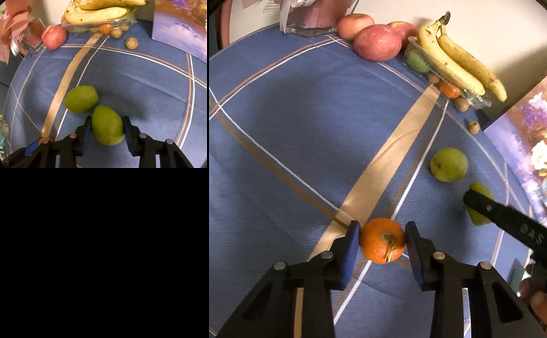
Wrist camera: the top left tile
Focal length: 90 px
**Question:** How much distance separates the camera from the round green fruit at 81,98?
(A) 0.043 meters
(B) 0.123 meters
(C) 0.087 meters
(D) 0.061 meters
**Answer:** (B)

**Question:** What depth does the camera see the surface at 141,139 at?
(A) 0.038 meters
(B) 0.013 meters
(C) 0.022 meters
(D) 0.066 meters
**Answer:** (D)

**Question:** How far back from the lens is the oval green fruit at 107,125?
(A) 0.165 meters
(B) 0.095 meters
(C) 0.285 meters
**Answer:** (B)

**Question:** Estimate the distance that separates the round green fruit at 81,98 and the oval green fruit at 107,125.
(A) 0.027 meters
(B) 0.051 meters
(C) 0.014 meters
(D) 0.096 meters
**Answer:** (B)

